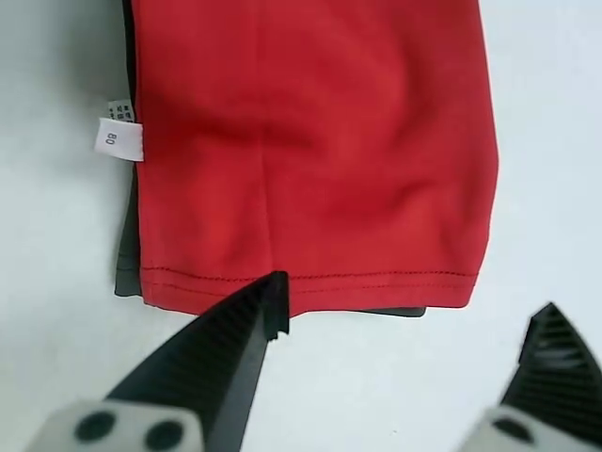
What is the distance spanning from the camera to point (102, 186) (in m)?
0.19

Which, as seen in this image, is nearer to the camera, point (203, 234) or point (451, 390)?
point (203, 234)

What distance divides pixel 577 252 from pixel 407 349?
12.1 centimetres

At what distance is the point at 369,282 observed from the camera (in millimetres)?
184

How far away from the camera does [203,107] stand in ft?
0.49

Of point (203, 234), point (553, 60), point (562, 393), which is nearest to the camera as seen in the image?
point (562, 393)

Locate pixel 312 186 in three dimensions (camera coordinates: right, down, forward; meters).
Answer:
(0.001, -0.016, 0.175)

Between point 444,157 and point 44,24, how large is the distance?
17.4 cm

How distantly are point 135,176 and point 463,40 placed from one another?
146 millimetres

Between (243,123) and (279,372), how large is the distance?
135 mm

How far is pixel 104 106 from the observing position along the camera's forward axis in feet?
0.60

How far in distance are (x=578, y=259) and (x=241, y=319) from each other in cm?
23.8

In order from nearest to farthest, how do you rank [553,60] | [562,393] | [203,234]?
[562,393], [203,234], [553,60]

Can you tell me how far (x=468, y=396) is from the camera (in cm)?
26.0

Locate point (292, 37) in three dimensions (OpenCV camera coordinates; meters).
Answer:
(-0.007, -0.070, 0.157)

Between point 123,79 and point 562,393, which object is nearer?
point 562,393

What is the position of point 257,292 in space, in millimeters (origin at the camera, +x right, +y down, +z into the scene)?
(-15, 19, 121)

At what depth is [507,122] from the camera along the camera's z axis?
0.760 ft

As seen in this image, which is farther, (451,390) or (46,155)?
(451,390)

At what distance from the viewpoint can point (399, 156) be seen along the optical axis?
18.2 cm

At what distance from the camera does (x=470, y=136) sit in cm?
18.1

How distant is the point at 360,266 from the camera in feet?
0.60

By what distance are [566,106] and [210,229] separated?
0.21 meters
